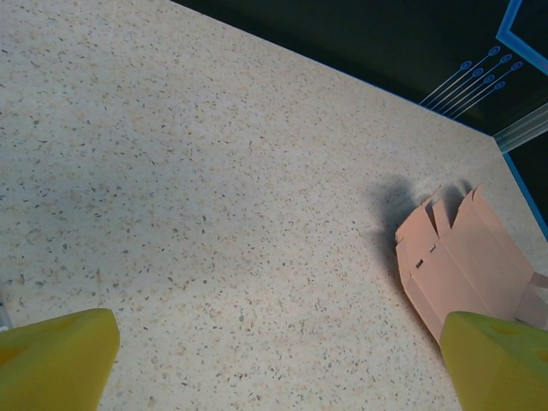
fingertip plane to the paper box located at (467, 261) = 11.8 inches.
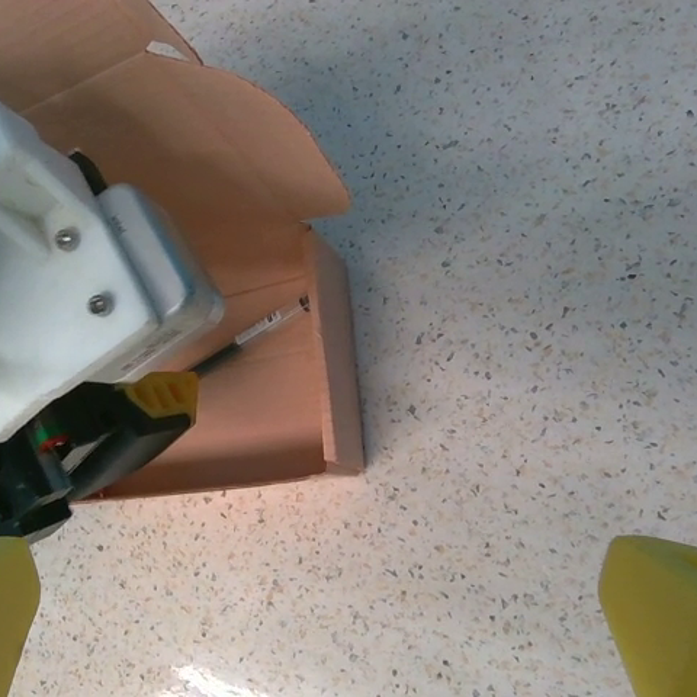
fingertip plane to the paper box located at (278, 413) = 6.5 inches.
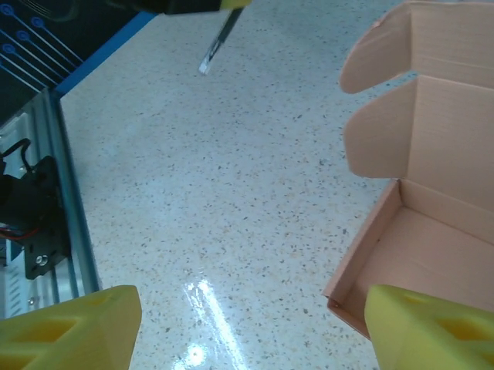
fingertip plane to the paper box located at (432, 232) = 5.0 inches.
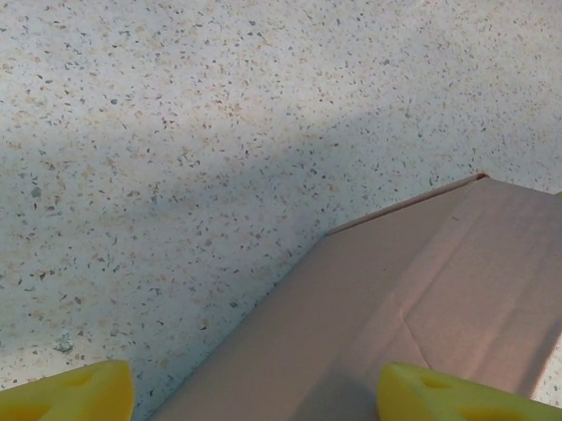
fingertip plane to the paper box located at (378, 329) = 0.8 inches.
